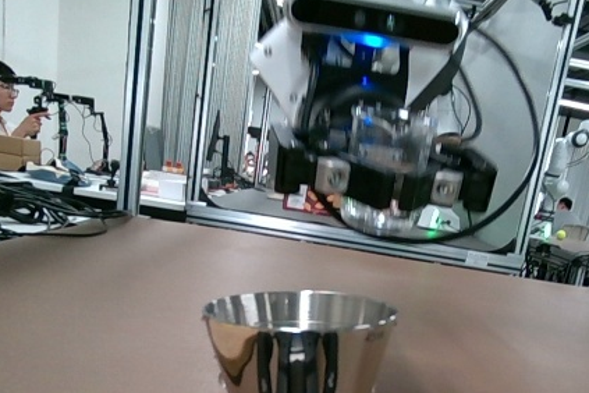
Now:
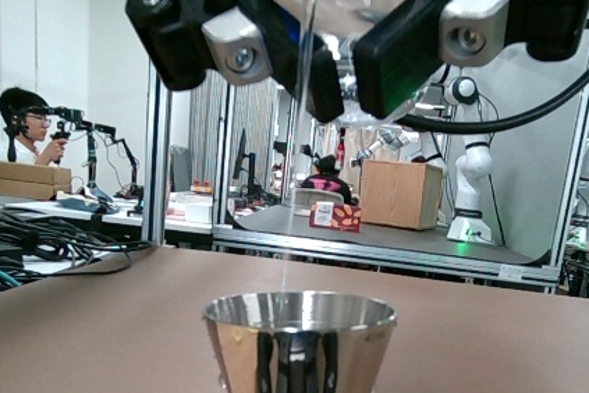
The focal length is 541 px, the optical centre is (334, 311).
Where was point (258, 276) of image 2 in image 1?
[232, 247]
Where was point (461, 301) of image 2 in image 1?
[430, 282]
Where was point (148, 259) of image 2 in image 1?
[124, 227]
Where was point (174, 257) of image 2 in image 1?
[150, 226]
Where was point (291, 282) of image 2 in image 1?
[264, 254]
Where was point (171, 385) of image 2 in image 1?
[154, 327]
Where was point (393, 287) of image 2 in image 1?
[365, 268]
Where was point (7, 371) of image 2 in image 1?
out of view
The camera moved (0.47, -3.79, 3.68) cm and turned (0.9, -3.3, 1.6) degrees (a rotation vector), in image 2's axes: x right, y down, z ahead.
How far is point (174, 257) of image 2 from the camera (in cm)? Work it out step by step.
Same point in image 1: (150, 226)
Lens distortion: small
Corrected for the turn = (150, 226) rotated by (-0.9, 3.3, -1.6) degrees = (182, 241)
Disparity in y = 241 - 257 = -16 px
Pixels from centre = 241 - 311 = -70 px
Depth = (focal length × move down - pixels from centre × move ahead) / disparity = (541 × (-3.79) - (-70) × 3.68) / (-16) = (-2050.39 - (-257.6)) / (-16) = -1792.79 / (-16) = 112.0 cm
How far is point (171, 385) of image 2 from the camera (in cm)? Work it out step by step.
Same point in image 1: (154, 327)
Lens distortion: small
Corrected for the turn = (154, 327) rotated by (-0.9, 3.3, -1.6) degrees = (189, 340)
Disparity in y = 340 - 385 = -45 px
Pixels from centre = 340 - 311 = 29 px
Depth = (focal length × move down - pixels from centre × move ahead) / disparity = (541 × (-3.79) - 29 × 3.68) / (-45) = (-2050.39 - 106.72) / (-45) = -2157.11 / (-45) = 47.9 cm
